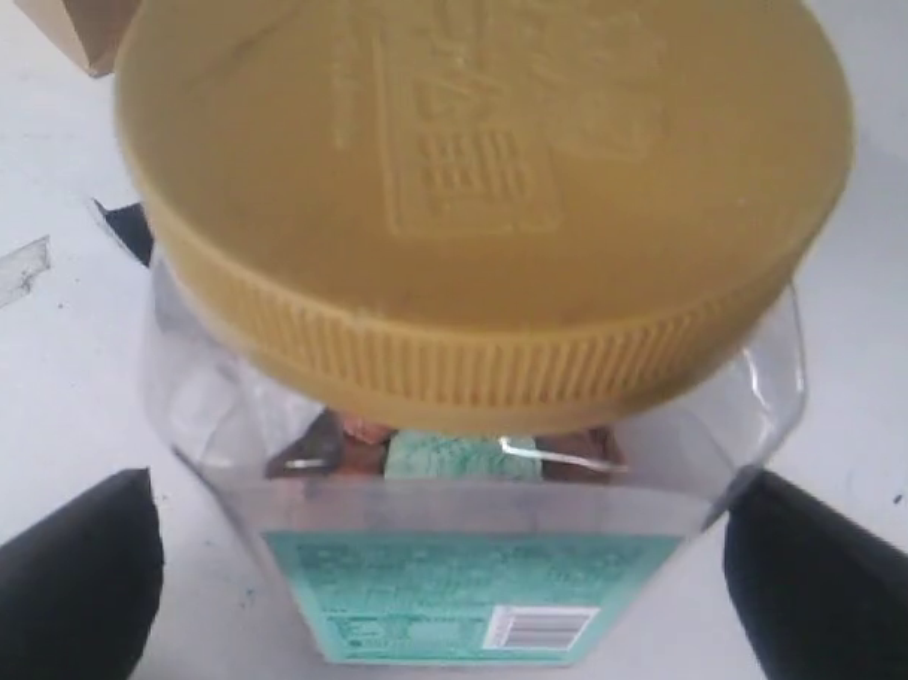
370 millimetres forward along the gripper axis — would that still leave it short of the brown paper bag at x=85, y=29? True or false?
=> False
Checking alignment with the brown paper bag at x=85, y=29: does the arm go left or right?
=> left
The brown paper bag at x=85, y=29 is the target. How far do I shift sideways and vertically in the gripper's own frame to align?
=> Left by 133 millimetres and up by 78 millimetres
